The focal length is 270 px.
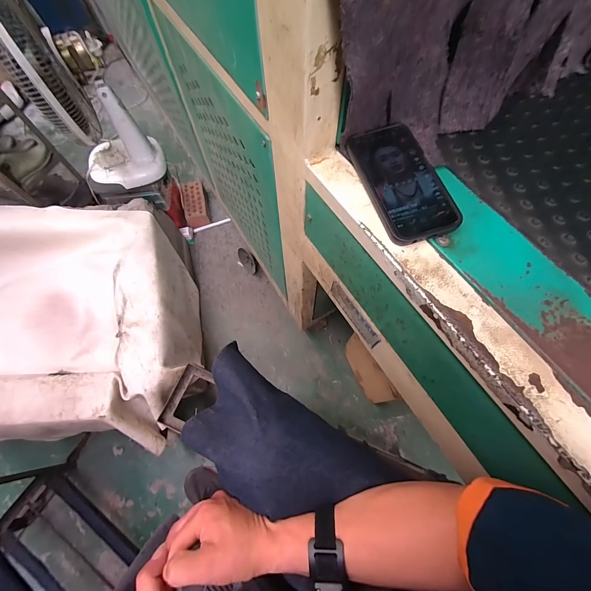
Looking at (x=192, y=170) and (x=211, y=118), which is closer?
(x=211, y=118)

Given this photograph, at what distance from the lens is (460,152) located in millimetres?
388

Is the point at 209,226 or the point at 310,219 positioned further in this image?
the point at 209,226

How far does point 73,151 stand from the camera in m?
1.633

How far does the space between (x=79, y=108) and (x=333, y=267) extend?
924mm

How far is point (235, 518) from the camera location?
0.307 metres

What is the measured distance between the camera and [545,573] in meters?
0.172

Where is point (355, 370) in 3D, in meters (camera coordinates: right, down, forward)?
(0.239, 0.299, 1.081)

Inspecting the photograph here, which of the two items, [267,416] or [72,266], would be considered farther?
[72,266]

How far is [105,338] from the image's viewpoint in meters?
0.908

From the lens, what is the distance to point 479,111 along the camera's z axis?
0.378 metres

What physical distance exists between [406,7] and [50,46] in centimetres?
98.5

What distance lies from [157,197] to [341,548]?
4.166 feet

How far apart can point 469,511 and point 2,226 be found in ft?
5.304

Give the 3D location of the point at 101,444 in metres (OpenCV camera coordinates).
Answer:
(-0.727, 0.559, 1.022)

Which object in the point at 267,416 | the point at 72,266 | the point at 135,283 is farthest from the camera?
the point at 72,266

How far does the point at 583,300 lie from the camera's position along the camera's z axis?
270 mm

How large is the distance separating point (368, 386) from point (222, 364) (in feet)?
2.693

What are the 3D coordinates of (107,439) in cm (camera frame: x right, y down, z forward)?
(-70.9, 54.4, 102.8)

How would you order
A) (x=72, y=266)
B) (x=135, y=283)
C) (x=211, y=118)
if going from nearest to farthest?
(x=211, y=118) → (x=135, y=283) → (x=72, y=266)

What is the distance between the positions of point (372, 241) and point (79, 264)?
123.5 centimetres

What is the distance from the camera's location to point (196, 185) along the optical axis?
143.7 centimetres

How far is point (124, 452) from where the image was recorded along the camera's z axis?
3.329ft
